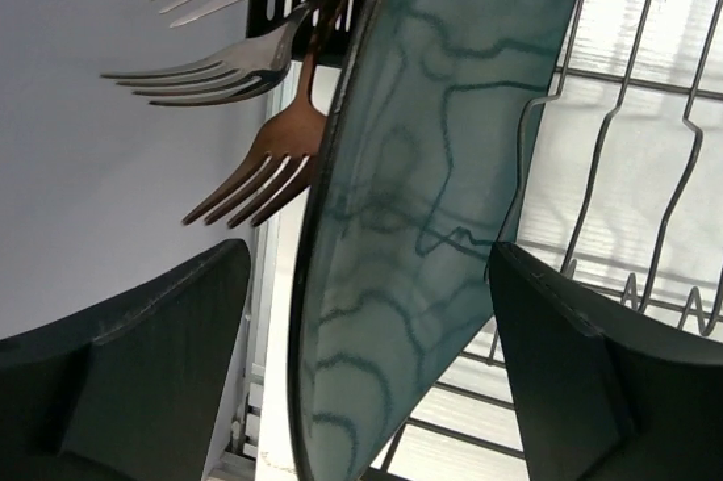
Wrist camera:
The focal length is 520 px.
Does the claw lie to the right of the dish rack at (x=669, y=197) here? Reply YES or NO.
=> NO.
Relative to the racked teal plate at (x=459, y=36), tell me if the dish rack at (x=669, y=197) is right or left in the image.
=> Right.
Image-space vertical direction needed to move the racked teal plate at (x=459, y=36) onto the dish rack at (x=669, y=197): up or down?
=> Down.
quick depth q: does the dish rack at (x=669, y=197) need to go farther from the cam or closer to the cam to get to the racked teal plate at (x=459, y=36)?
=> Closer.
